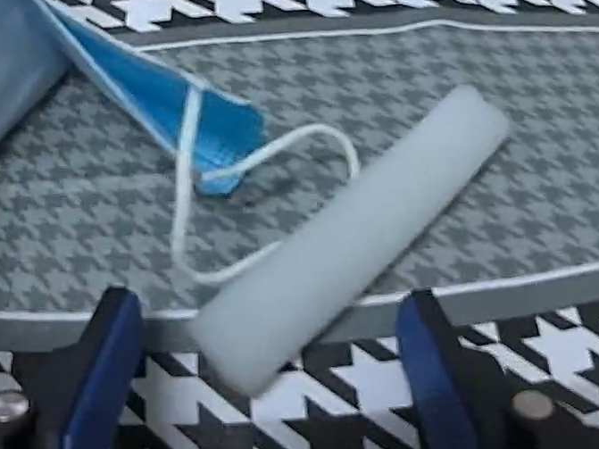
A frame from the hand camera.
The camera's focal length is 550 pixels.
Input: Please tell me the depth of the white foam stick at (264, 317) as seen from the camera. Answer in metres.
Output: 0.120
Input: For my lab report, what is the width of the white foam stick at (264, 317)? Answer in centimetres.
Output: 2.2
